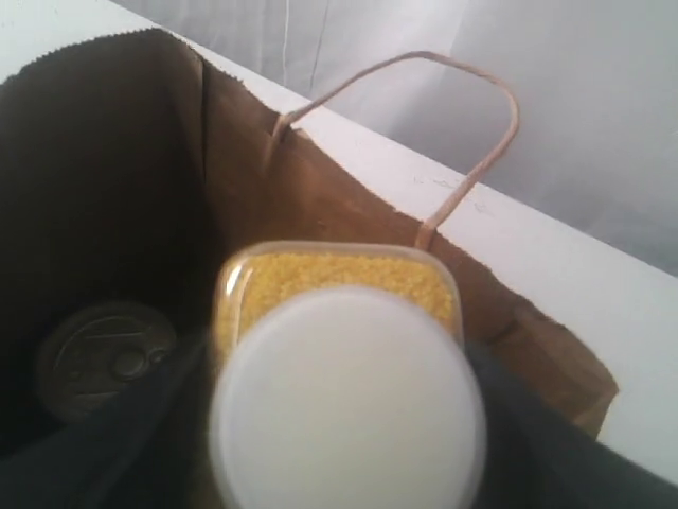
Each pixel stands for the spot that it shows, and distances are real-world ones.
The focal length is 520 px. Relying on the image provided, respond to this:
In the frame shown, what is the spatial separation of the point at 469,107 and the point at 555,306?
0.23m

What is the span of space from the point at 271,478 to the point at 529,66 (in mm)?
537

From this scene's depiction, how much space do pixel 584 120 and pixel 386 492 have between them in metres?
0.55

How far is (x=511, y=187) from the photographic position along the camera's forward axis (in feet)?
2.03

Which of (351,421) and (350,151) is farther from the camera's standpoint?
(350,151)

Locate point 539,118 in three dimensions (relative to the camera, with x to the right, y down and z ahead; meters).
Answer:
(0.212, -0.118, 0.551)

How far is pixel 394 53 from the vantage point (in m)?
0.59

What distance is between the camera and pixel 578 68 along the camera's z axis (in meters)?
0.50

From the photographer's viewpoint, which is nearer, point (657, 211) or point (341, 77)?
point (657, 211)

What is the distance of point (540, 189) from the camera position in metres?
0.60

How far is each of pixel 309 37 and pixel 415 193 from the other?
245 millimetres

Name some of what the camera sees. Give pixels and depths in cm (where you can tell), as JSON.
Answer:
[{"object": "silver-lidded canister", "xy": [103, 355]}, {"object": "white cap", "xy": [349, 398], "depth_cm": 7.4}]

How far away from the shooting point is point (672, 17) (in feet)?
1.45

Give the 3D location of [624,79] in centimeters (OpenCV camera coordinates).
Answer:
(26.6, -14.1, 48.9)

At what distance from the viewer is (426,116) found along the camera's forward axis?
2.021ft

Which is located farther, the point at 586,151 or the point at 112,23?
the point at 112,23

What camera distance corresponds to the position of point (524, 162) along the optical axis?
23.29 inches

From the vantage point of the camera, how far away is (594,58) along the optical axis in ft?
1.61
